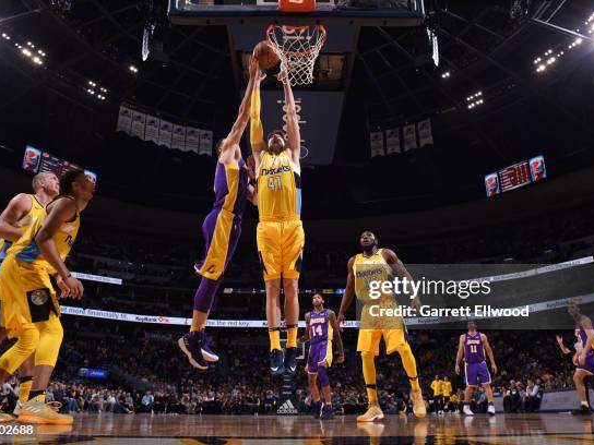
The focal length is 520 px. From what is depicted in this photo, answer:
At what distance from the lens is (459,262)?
98.1 feet

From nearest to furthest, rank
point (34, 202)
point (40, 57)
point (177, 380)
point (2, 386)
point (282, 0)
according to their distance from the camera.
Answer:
point (34, 202)
point (282, 0)
point (2, 386)
point (40, 57)
point (177, 380)

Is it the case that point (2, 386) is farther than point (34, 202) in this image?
Yes

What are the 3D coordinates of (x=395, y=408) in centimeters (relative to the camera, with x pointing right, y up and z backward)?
(407, -767, -2152)

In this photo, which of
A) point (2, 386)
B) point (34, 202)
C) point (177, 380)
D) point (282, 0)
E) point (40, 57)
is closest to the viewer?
point (34, 202)

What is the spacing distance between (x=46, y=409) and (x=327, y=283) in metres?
26.8

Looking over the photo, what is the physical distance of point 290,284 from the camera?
5.13m

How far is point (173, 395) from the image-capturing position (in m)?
23.4

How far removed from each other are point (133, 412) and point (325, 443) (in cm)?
1984

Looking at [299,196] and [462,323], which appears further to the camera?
[462,323]

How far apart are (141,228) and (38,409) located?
27.5m

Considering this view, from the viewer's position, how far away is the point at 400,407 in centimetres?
2215

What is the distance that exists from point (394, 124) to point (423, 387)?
13.0 metres

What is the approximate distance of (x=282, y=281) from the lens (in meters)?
5.24

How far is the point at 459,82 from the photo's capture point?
22468 millimetres

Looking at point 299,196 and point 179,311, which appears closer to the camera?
point 299,196

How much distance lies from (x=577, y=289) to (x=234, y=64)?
20.3 metres

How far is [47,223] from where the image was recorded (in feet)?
13.2

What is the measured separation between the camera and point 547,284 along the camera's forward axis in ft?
86.5

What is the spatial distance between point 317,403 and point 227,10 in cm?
763

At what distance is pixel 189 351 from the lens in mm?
4889

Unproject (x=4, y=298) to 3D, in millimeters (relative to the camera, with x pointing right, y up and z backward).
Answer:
(-2490, -647, -4448)

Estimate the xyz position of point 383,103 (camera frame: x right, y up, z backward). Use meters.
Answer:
(4.10, 5.65, -24.68)
